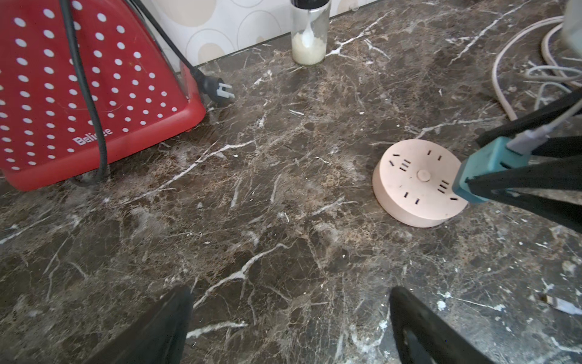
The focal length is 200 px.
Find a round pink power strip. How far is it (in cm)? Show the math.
Pixel: (417, 168)
Opposite edges: (410, 139), (425, 227)
Apparent size = sqrt((425 - 410)^2 + (227 - 139)^2) = 89 px
True size ≈ 10.3 cm
Depth = focal length * true size / apparent size = 200 * 10.3 / 89 = 23.1 cm
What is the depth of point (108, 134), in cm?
27.5
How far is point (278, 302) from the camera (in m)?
0.222
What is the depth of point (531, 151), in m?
0.156
